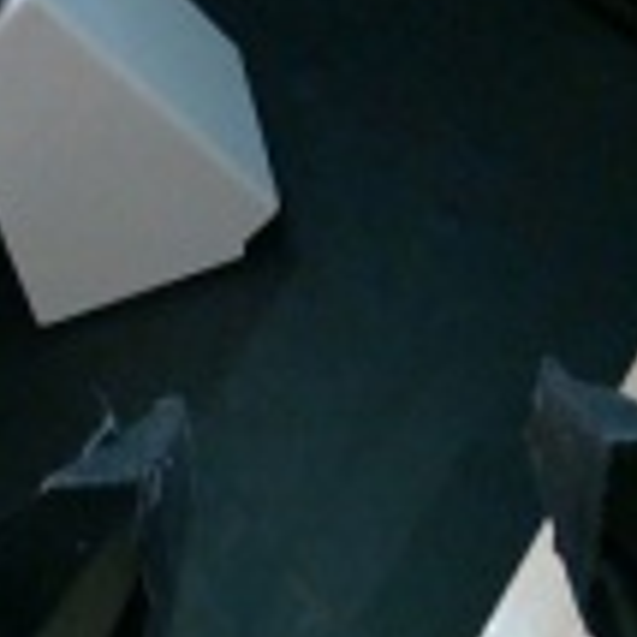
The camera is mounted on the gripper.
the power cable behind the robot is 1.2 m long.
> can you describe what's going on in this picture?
this is a blurry close-up looking down at a dark surface, with two dark gripper fingers coming in at the lower left and lower right. a pale, angular boxy object sits at the upper left. there's also a bit of something whitish behind the right finger.
> Hey, which is nearer the camera, the block at column 104, row 86 or point column 628, row 514? Use a full sentence.
For the block at column 104, row 86 versus point column 628, row 514, closer to the camera is point column 628, row 514.
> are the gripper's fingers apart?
yes, they're open
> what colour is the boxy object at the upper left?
pale grey or white
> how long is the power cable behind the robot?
the power cable is 1.2 m long.
> Would you say point column 264, row 163 sits under 80 cm away from the camera? Return a boolean.
true
> I'm trying to figure out if point column 378, row 407 or point column 568, row 110 is closer to the camera. Which? Use a full sentence.
Of point column 378, row 407 and point column 568, row 110, the one in front from the camera's view is point column 378, row 407.
